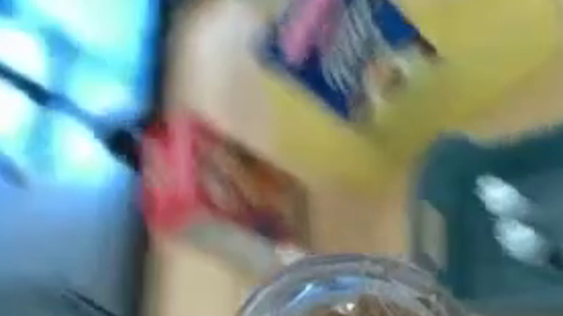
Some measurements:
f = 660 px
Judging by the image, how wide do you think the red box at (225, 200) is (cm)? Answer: 7.5 cm
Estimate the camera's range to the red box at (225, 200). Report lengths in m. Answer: 0.418 m
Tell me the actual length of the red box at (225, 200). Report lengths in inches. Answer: 4.8 in
